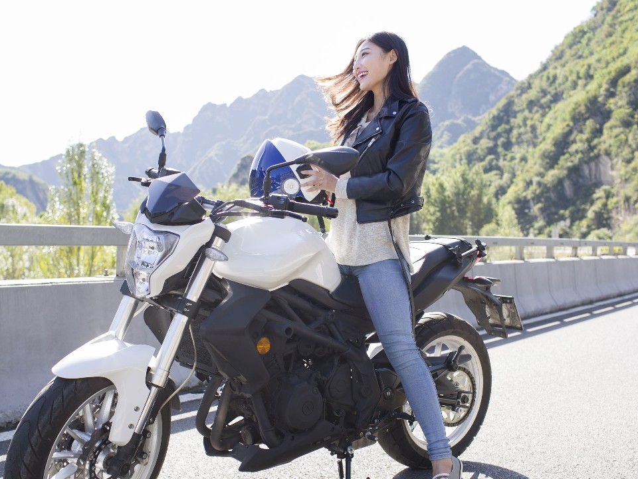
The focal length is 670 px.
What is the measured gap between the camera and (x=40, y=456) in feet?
7.78

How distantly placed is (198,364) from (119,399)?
365mm

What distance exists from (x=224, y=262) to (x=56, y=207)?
17.0 m

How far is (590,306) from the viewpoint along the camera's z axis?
39.9 feet

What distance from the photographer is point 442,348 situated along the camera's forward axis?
383 cm

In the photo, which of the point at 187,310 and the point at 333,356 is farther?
the point at 333,356

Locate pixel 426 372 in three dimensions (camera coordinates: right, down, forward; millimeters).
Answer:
(510, 631, 3191)

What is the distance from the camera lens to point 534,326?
9294 millimetres

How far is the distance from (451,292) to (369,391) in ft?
18.5

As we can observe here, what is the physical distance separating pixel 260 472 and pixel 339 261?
4.19ft

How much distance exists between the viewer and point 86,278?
506cm

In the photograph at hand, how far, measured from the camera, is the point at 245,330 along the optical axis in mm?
2609

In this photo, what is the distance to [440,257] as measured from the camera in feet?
11.9

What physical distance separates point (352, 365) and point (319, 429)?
0.33 meters

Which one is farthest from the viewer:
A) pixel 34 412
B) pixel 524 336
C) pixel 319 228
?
pixel 524 336

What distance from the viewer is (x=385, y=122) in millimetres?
3148

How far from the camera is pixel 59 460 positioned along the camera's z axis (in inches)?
97.6

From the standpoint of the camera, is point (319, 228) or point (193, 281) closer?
point (193, 281)

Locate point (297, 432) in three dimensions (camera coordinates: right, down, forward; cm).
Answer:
(-9, 81, 282)

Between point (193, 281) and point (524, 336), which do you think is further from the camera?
point (524, 336)

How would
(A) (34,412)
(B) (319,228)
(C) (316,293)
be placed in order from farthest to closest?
(B) (319,228) > (C) (316,293) > (A) (34,412)

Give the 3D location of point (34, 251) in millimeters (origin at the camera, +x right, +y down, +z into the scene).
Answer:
(-6422, 262, 14980)

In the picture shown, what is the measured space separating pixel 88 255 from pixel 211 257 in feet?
43.9
